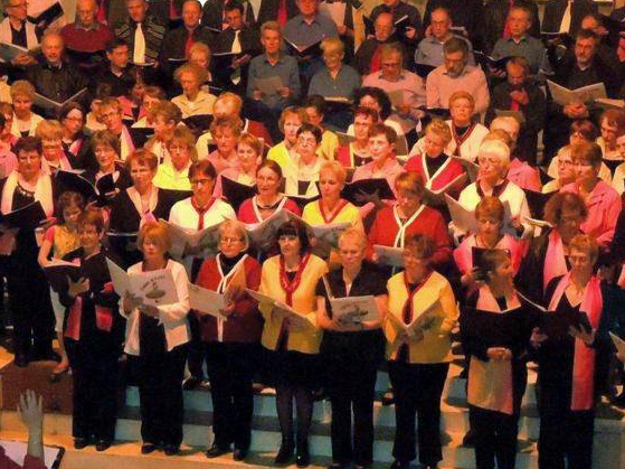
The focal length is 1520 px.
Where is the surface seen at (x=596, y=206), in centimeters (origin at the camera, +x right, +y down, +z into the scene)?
(147, -14, 785)

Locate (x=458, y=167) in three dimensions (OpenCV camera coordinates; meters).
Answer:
(0.81, -0.37, 8.38)

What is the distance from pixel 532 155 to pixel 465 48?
843 millimetres

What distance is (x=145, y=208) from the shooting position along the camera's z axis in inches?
331

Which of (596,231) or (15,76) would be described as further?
(15,76)

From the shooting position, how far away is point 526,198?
314 inches

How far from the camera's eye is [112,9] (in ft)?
37.8

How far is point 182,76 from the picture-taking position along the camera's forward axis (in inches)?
388

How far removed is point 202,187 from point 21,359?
1509 mm

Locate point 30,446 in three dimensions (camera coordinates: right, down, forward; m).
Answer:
(-0.90, 0.67, 4.90)

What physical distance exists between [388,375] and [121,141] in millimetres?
2321

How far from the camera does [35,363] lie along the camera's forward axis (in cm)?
850

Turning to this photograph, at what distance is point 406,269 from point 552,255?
75 cm

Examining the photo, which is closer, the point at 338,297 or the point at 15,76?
the point at 338,297

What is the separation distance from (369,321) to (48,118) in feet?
12.8

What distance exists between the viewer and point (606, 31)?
10.8m

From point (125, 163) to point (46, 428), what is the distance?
1.59m

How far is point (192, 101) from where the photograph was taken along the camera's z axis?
32.8ft

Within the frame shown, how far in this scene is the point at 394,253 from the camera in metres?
7.52

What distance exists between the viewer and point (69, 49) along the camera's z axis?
10852 mm

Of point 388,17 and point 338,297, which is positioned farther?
point 388,17
